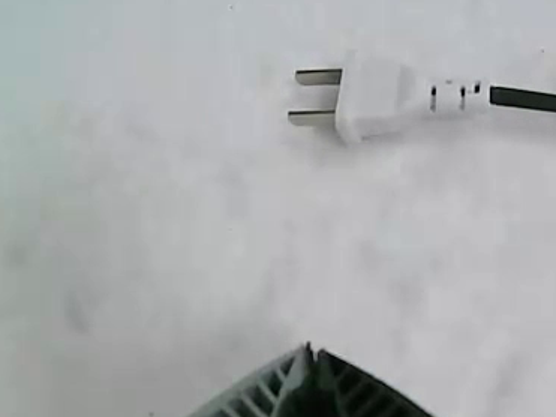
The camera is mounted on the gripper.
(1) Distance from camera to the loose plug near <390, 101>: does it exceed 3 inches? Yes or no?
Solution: yes
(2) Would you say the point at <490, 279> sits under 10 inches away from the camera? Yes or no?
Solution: yes
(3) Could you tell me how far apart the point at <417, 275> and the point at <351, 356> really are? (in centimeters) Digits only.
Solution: 2.3
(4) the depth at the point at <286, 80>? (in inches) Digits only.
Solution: 6.8
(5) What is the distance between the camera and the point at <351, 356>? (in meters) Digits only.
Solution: 0.145
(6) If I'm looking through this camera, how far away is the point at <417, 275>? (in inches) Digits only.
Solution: 5.8
